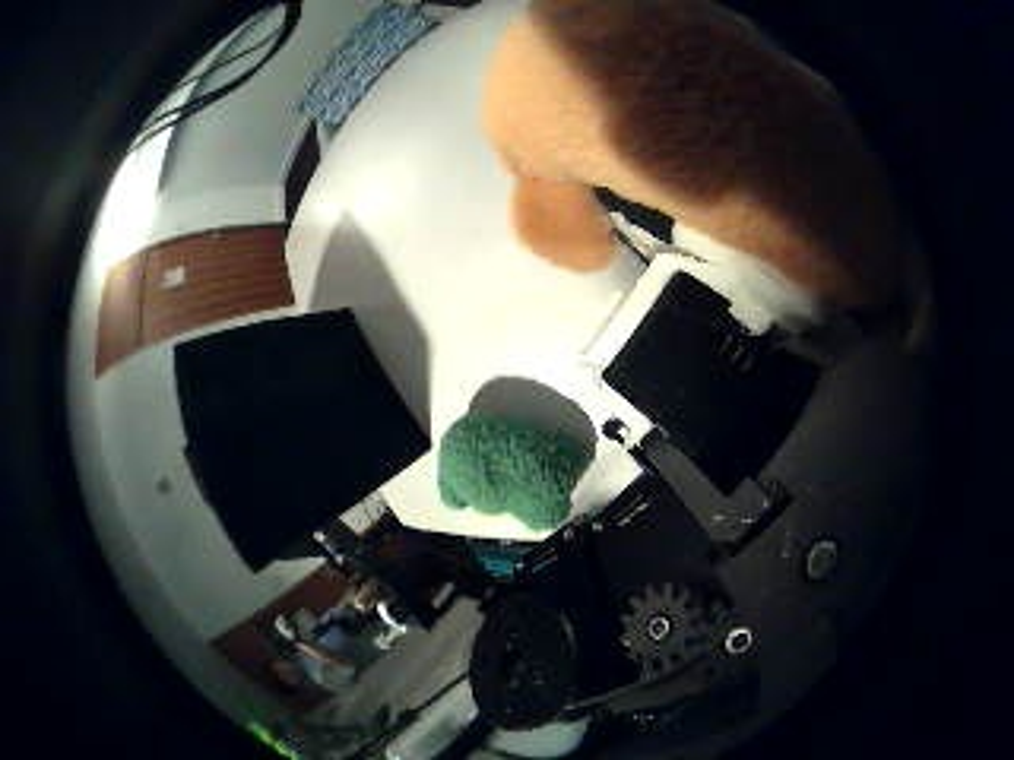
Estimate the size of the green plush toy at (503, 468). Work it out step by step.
Real span: about 11.6 cm
Edge pixels: (442, 452), (574, 487)
Span in the image = sqrt((574 - 442)^2 + (487 - 452)^2) = 137 px
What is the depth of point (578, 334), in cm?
19.8
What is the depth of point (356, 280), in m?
0.324
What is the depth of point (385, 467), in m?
0.271
